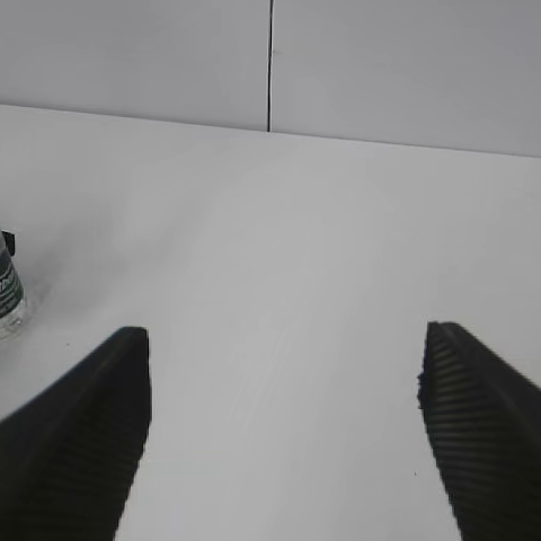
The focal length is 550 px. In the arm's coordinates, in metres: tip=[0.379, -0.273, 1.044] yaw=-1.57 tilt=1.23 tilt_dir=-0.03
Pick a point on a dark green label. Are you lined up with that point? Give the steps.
Dark green label: at (1, 273)
Going straight down, the gripper lands: below the image
Offset right in the image ≈ -0.196 m
Offset up in the image ≈ 0.229 m
Image right, in the arm's axes = (cos(yaw), sin(yaw)) = (cos(-1.57), sin(-1.57)) = (0.001, -1.000)
Image up, in the arm's axes = (-sin(yaw), cos(yaw)) = (1.000, 0.001)
Move = offset right × image right + offset up × image up = -0.196 × (0.001, -1.000) + 0.229 × (1.000, 0.001) = (0.229, 0.196) m
Target = tip + move = (0.379, -0.273) + (0.229, 0.196) = (0.608, -0.077) m
Distance to move = √(0.229² + 0.196²) = 0.301 m
Lined up (within 0.02 m)? 0.301 ≥ 0.02, so no
